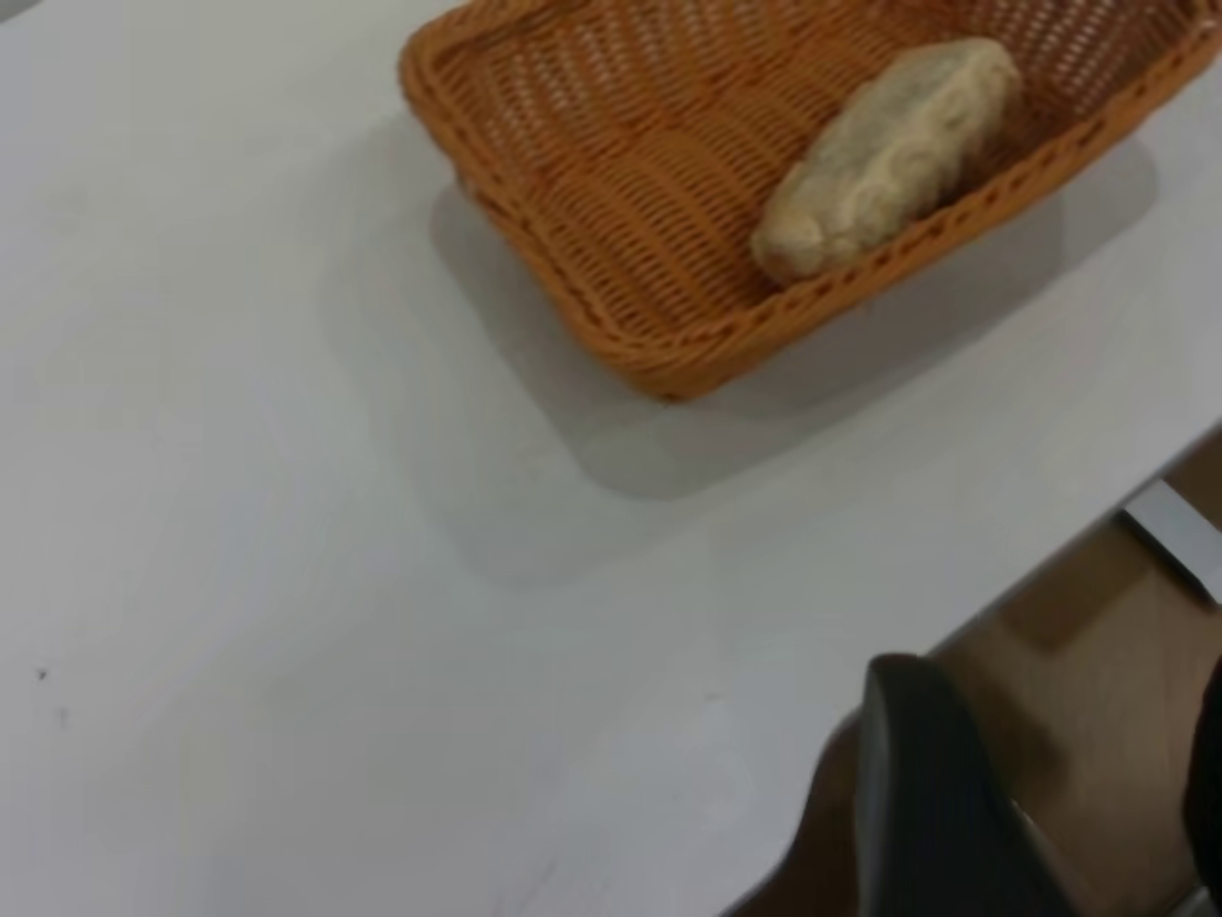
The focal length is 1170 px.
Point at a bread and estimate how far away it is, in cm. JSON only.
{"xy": [892, 153], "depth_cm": 46.1}
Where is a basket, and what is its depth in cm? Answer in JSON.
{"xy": [621, 134], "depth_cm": 54.2}
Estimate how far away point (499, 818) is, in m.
0.424
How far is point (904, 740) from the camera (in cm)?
10.3
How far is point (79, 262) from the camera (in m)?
0.561
